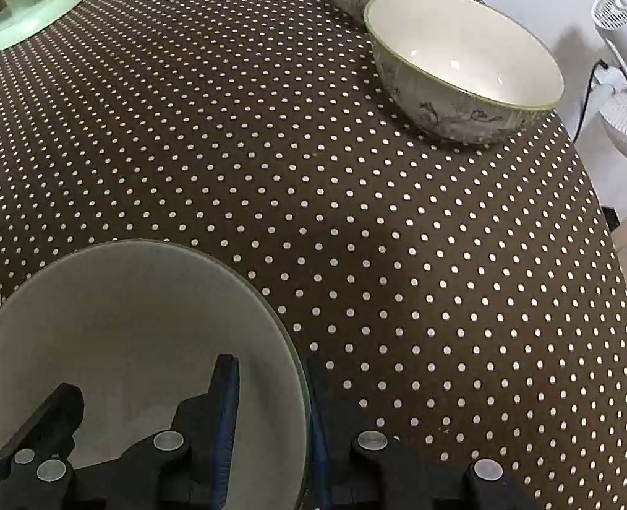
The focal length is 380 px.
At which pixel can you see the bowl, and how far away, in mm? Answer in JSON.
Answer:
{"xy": [115, 332], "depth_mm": 133}

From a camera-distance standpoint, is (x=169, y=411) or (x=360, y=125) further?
(x=360, y=125)

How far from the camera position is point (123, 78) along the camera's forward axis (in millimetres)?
262

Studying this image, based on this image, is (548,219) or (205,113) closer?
(548,219)

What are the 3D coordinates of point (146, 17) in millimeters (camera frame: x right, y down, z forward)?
(-162, -248, 310)

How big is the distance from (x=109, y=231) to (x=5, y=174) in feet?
0.424

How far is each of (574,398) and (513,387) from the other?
4.4cm

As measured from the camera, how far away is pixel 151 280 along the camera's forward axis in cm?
12.5

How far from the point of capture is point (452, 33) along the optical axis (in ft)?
0.719

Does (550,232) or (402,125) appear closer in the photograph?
(550,232)

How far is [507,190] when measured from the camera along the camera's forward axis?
220 millimetres

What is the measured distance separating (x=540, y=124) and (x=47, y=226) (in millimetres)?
363

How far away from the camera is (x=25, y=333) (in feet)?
0.367

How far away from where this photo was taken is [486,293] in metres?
0.189

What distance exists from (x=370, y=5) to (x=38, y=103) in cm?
28.4

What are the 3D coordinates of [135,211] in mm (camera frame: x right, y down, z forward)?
(-103, -26, 204)

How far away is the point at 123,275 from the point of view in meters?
0.125

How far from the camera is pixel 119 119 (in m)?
0.238
